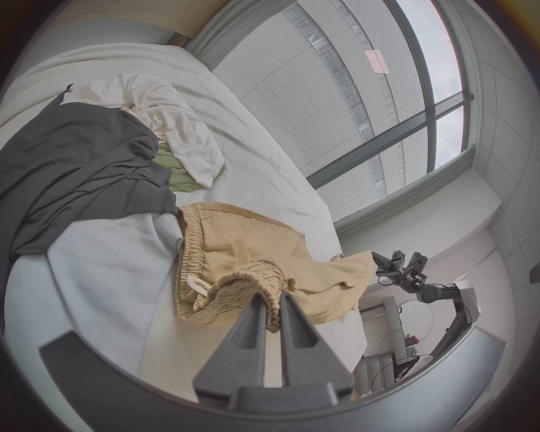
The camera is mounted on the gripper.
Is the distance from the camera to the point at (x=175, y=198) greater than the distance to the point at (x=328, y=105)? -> No.
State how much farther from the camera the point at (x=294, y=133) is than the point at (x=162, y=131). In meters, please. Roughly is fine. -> I'd say 0.96 m.
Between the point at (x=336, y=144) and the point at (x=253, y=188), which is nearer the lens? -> The point at (x=253, y=188), it seems.
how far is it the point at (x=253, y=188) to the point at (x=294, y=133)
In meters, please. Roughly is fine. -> Around 1.00 m.
